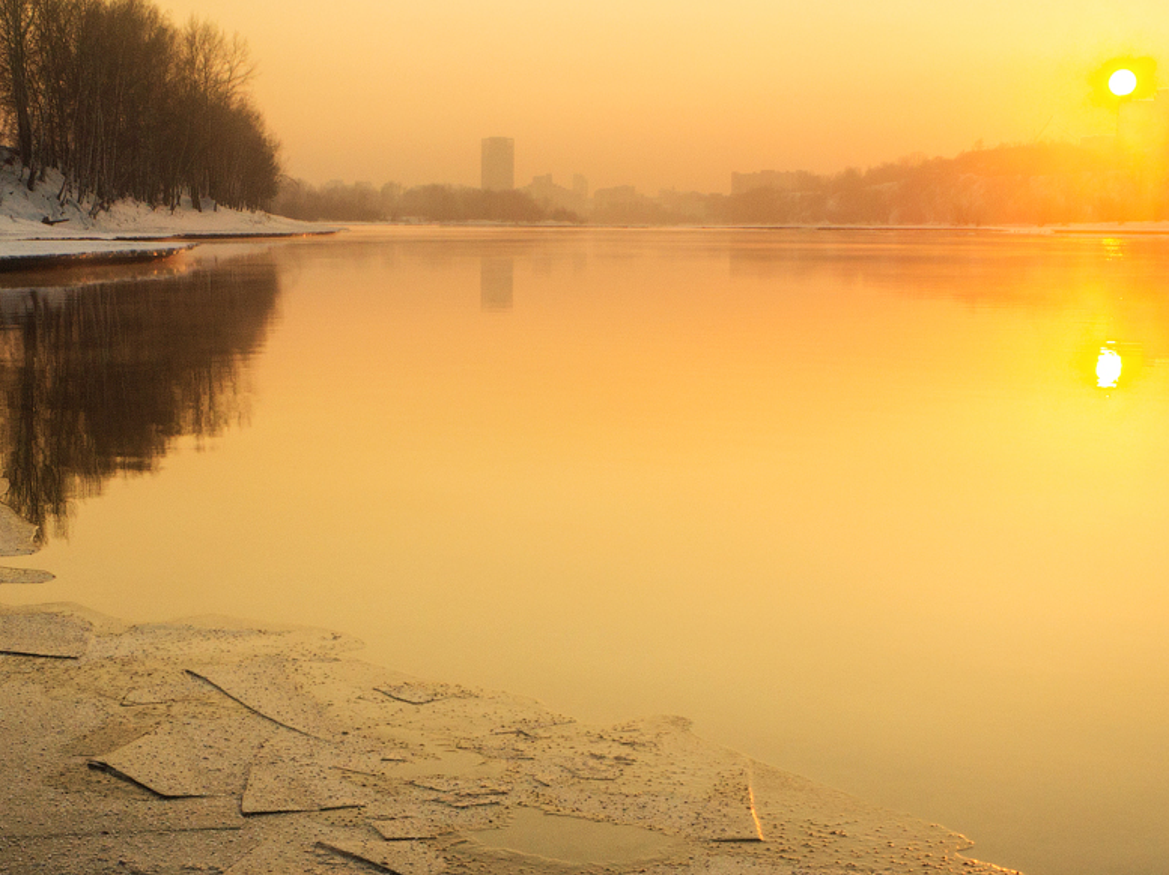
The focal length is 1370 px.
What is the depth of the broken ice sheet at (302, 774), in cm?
362.5
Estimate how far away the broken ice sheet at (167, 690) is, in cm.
430.1
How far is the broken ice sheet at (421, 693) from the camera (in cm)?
426.6
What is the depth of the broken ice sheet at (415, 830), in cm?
334.6
